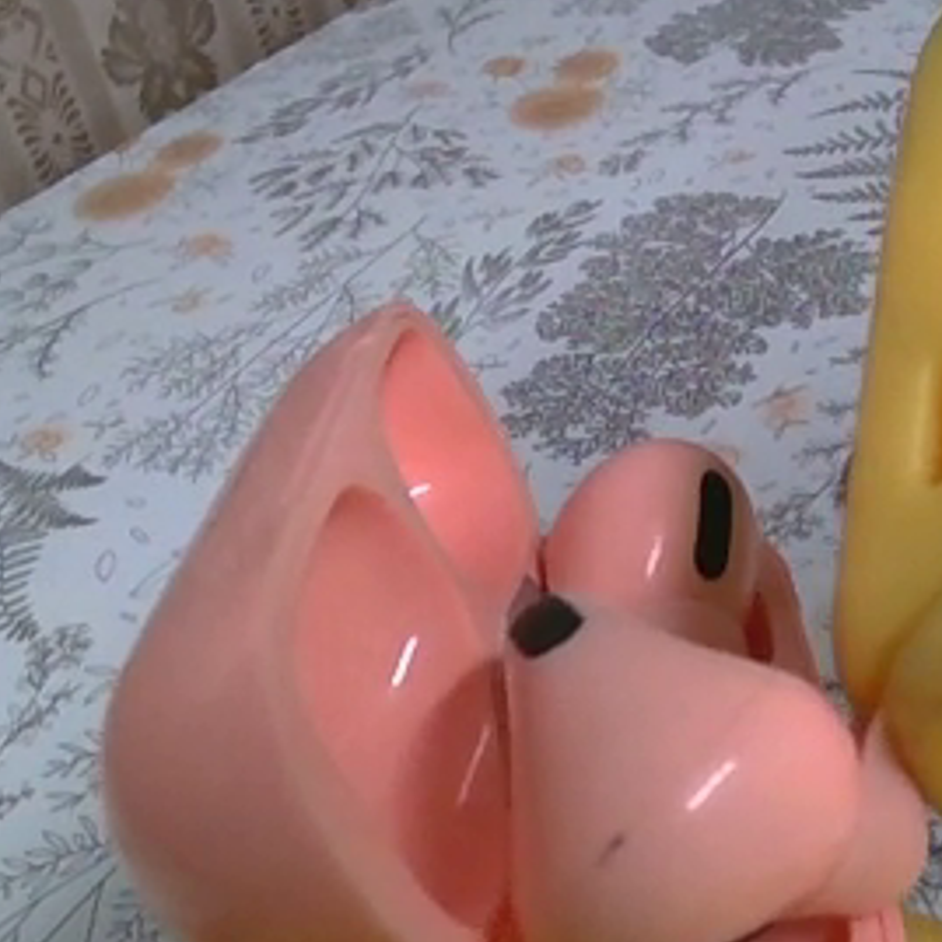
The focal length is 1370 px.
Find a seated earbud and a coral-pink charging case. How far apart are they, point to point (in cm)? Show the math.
Seated earbud: pixel (702, 803), depth: about 5.5 cm
Coral-pink charging case: pixel (306, 740), depth: about 5.3 cm
Gap in the image plane: about 1.6 cm
Depth gap = 5.5 - 5.3 = 0.2 cm
Total distance = sqrt(gap in the image plane^2 + depth gap^2) = sqrt(1.6^2 + 0.2^2) = 1.6 cm
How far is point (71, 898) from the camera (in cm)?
29.6
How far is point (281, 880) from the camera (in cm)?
5.3
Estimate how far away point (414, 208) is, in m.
0.521
